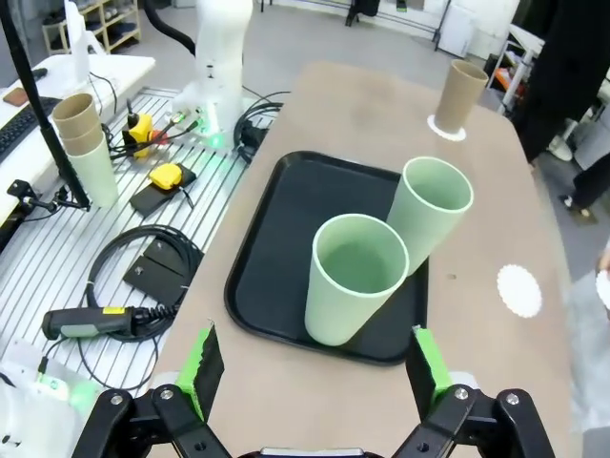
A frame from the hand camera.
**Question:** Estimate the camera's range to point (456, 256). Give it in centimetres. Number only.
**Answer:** 51.3

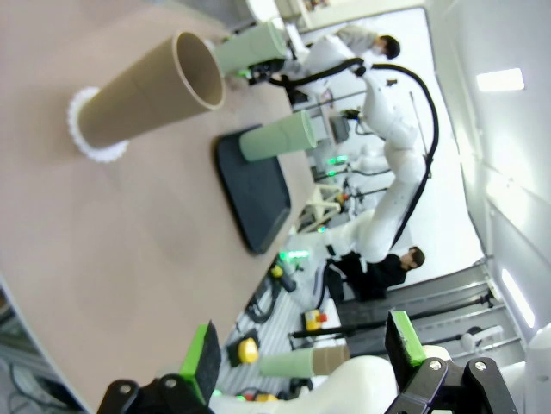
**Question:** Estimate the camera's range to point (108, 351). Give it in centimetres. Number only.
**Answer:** 28.0

